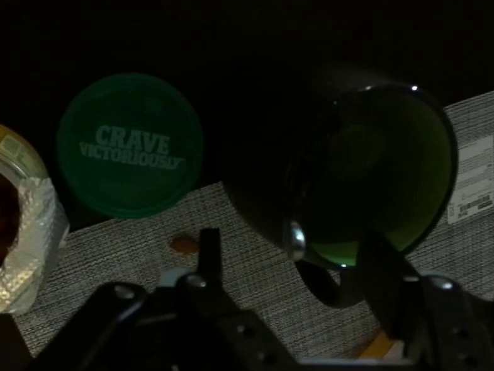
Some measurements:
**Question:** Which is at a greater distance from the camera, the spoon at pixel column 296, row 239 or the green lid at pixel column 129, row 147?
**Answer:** The green lid

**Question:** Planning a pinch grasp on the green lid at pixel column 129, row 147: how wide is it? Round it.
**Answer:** 8 cm

